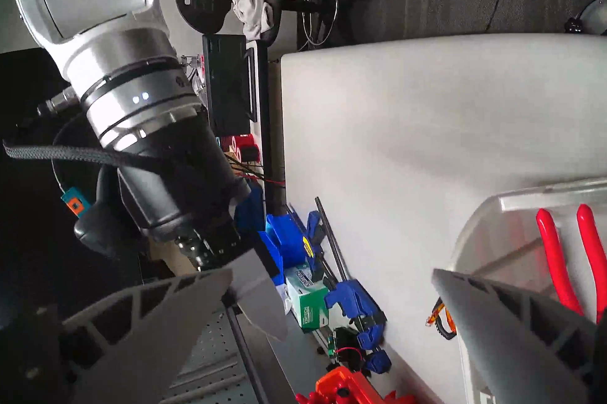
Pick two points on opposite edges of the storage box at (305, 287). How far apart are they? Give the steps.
Actual size ≈ 16.0 cm
Edge pixels: (299, 265), (318, 328)
Apparent size = √((318 - 299)² + (328 - 265)²) = 66 px
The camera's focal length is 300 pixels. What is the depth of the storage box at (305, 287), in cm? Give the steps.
Distance from the camera = focal length · actual size / apparent size = 300 · 16.0 / 66 = 72.7 cm
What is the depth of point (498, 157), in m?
0.289
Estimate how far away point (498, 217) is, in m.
0.222
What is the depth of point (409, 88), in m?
0.379
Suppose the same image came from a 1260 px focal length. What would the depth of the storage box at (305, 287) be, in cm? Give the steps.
Distance from the camera = focal length · actual size / apparent size = 1260 · 16.0 / 66 = 305.5 cm
